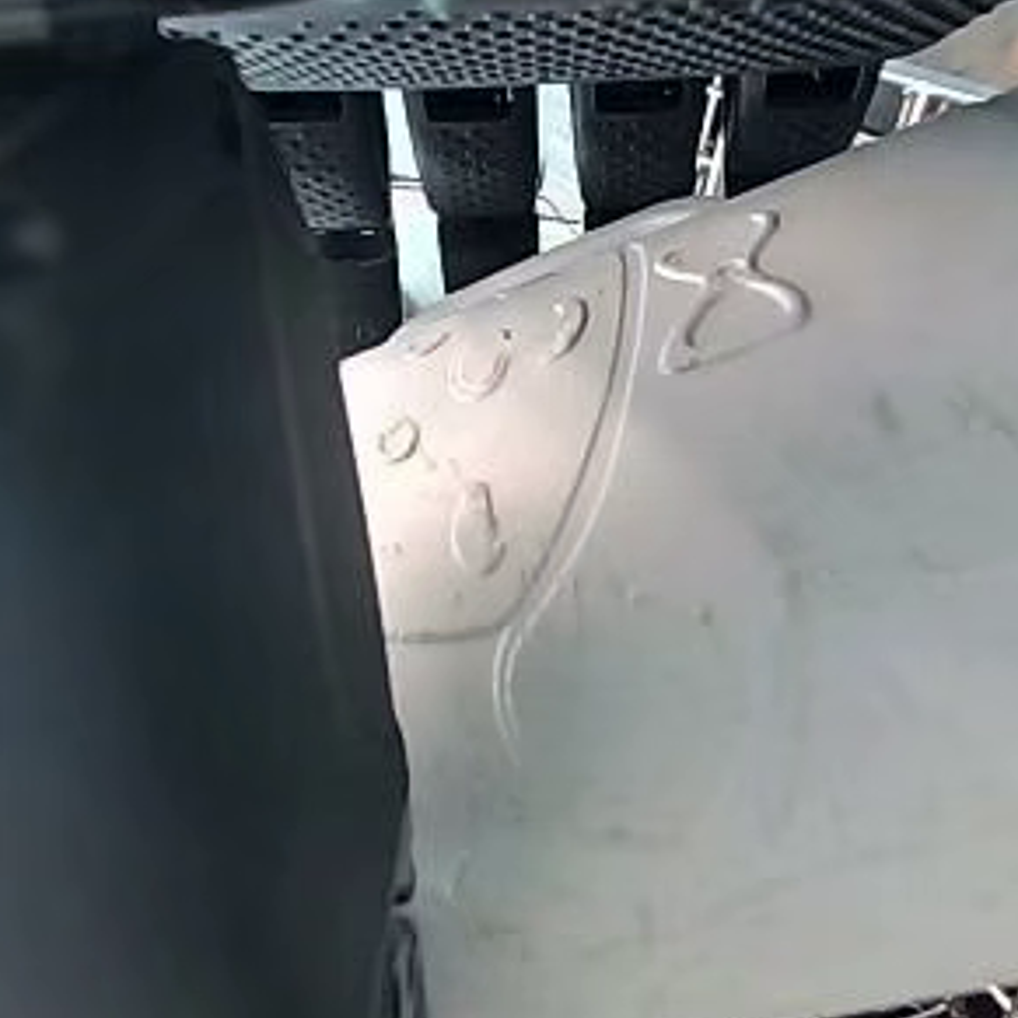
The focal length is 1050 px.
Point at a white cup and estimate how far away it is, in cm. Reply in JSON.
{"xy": [911, 585], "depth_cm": 7.3}
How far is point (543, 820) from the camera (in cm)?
7.7
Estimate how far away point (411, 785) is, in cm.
7.9
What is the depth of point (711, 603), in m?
0.077
